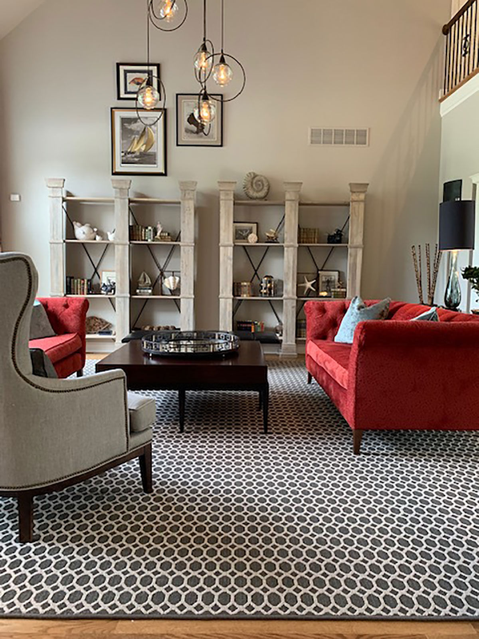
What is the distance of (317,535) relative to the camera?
6.63 feet

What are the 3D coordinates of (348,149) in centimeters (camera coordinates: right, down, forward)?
(141, -221, 631)

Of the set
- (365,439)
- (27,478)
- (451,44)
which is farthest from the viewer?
(451,44)

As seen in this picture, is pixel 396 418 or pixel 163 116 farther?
pixel 163 116

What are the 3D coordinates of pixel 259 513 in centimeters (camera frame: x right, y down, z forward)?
(9, 88, 221)

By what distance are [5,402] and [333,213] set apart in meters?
5.31

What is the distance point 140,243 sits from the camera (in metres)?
6.10

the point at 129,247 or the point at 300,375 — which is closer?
the point at 300,375

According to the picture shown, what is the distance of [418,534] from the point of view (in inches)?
80.3

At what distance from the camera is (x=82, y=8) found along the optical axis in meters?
6.12

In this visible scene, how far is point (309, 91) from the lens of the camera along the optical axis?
20.5 ft

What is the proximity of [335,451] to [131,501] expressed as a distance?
1.31 meters

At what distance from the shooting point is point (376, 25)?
6.14 meters

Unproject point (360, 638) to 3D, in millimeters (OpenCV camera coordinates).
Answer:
(366, 968, 1472)

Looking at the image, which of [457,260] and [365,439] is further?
[457,260]

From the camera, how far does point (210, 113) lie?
3777 mm

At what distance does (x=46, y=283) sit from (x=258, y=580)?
558cm

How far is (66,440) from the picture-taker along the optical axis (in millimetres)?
1987

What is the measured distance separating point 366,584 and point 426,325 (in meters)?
1.52

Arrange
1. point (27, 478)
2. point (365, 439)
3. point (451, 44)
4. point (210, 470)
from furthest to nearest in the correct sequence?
point (451, 44), point (365, 439), point (210, 470), point (27, 478)

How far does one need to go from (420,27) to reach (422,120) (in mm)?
1122

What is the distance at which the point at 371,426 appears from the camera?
290cm

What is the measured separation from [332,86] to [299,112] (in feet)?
1.74
